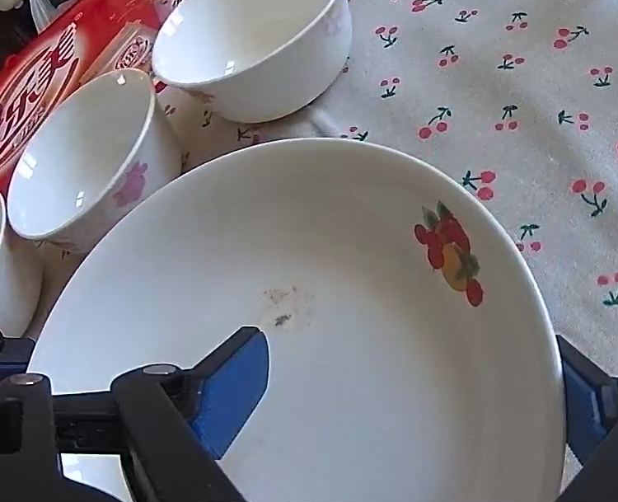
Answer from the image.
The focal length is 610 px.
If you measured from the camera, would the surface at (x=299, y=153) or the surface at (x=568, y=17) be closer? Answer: the surface at (x=299, y=153)
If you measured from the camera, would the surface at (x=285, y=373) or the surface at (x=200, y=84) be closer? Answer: the surface at (x=285, y=373)
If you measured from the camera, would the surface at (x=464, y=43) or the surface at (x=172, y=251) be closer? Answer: the surface at (x=172, y=251)
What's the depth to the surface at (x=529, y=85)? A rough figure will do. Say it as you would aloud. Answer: twenty-five centimetres
